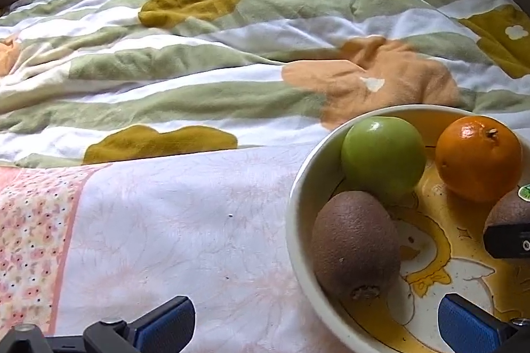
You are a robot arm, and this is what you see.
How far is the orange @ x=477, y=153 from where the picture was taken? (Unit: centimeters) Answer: The depth is 23.4 centimeters.
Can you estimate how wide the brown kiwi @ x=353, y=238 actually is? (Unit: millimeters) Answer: Close to 47 millimeters.
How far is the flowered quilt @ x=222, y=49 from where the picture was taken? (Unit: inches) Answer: Close to 26.0 inches.
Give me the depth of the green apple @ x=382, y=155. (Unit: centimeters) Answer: Around 23.6 centimeters.
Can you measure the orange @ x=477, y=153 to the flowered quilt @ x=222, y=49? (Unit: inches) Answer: Straight line: 22.2 inches.
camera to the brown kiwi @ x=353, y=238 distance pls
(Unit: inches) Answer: 8.3 inches.
